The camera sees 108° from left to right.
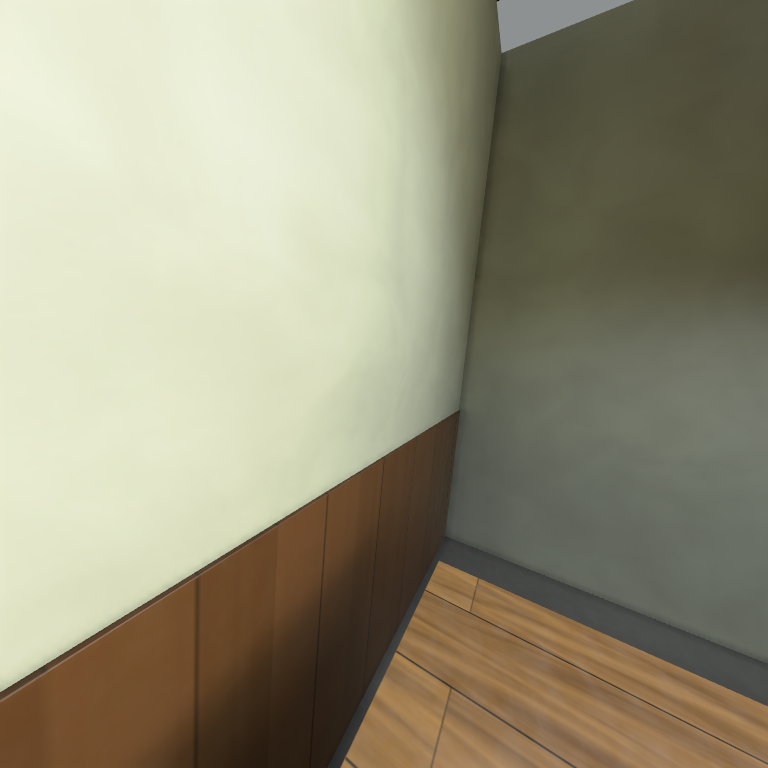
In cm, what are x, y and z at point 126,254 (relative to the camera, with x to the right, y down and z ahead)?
(-26.9, -13.5, 28.6)

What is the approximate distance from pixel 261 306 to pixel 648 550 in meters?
2.068

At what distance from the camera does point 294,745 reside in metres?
0.650

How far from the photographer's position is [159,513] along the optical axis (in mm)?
345

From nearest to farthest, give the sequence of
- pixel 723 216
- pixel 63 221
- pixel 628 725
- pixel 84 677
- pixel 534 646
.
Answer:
1. pixel 63 221
2. pixel 84 677
3. pixel 628 725
4. pixel 534 646
5. pixel 723 216

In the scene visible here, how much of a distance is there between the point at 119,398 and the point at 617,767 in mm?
741

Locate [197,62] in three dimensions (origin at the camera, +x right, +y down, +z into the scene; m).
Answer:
(-0.217, -0.374, 0.318)

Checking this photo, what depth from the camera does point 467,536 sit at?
184.0cm

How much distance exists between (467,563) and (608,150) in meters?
2.378

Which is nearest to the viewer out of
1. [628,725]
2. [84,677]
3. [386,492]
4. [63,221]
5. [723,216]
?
[63,221]

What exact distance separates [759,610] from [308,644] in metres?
1.997

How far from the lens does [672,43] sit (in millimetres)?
1252

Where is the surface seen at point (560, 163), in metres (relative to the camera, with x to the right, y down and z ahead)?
(0.952, -1.189, 1.476)

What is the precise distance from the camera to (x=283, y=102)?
0.420 m

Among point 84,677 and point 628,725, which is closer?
point 84,677

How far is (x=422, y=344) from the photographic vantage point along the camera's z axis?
3.521 feet

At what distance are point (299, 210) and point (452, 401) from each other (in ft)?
4.415

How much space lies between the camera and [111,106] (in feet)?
0.863

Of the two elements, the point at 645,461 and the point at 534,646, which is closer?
the point at 534,646

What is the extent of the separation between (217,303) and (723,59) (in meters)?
2.279

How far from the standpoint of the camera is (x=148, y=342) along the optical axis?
1.024 feet

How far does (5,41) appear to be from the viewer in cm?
21.0

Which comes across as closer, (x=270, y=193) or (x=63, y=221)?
(x=63, y=221)
